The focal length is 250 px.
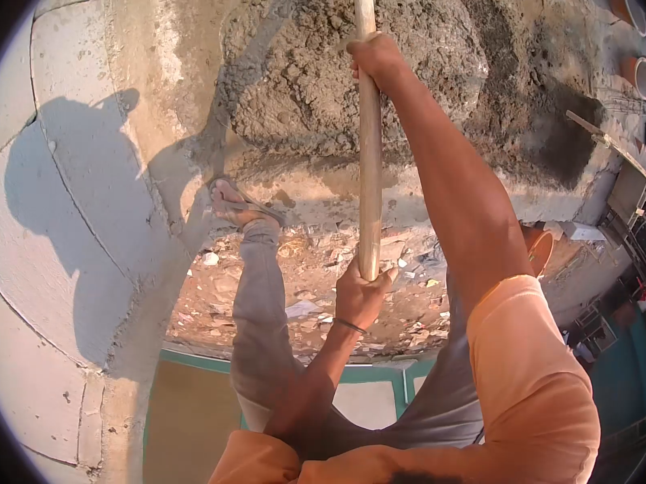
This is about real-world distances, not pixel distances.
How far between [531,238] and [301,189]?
954 mm

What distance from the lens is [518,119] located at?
2.012 ft

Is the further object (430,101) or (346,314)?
(346,314)

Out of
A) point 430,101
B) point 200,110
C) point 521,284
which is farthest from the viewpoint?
point 200,110

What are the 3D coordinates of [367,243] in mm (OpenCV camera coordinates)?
(63, 2, 353)

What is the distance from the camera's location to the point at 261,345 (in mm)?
452

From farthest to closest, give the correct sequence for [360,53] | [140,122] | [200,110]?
1. [200,110]
2. [140,122]
3. [360,53]

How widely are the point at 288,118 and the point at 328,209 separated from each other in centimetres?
28.9

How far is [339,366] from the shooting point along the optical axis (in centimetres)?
33.8

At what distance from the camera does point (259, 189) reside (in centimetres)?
67.2

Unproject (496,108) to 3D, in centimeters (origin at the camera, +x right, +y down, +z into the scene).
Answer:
(59.0, -46.1, 60.2)

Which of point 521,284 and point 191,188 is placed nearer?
point 521,284

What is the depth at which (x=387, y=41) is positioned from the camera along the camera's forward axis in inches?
9.77

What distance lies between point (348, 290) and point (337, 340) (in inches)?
3.03

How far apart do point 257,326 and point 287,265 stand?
65.7cm

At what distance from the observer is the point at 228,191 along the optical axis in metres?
0.643

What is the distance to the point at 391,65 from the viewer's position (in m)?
0.245

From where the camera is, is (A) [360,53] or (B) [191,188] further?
(B) [191,188]

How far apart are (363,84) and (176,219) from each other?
546 millimetres

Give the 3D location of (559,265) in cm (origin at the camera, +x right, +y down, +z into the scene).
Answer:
(160.3, 17.2, 110.4)

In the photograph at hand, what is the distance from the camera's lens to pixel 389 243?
0.992 metres

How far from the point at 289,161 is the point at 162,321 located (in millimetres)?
541

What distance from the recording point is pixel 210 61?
0.468 metres
